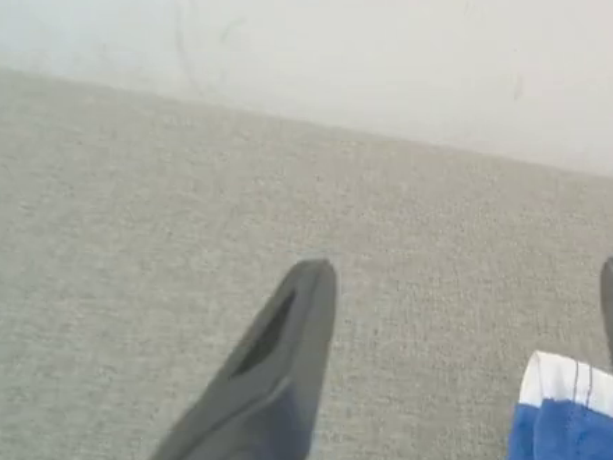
[INFO] the surface at (305, 222) z-depth: 0.33 m
[INFO] shallower of the surface at (481, 62) and the surface at (539, 271): The surface at (539, 271)
[INFO] farther-by the surface at (587, 6) vs the surface at (29, 265): 0.19 m
[INFO] farther from viewpoint the surface at (491, 88) vs the surface at (74, 88): The surface at (491, 88)
[INFO] the surface at (491, 88) → the surface at (29, 265) length: 0.37 m
[INFO] straight-line distance the surface at (587, 6) to the surface at (305, 222): 0.31 m
[INFO] the surface at (539, 271) distance from the surface at (74, 88): 0.29 m
